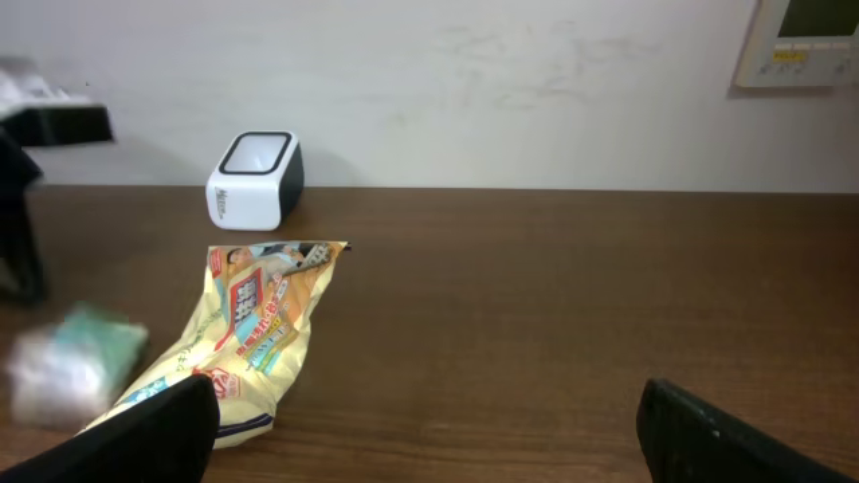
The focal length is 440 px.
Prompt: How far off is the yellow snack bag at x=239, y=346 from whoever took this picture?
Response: About 0.309 m

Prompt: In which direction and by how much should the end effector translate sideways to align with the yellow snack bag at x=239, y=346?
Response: 0.134 m to the left

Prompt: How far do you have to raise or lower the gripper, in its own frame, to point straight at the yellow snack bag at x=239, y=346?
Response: 0.126 m down

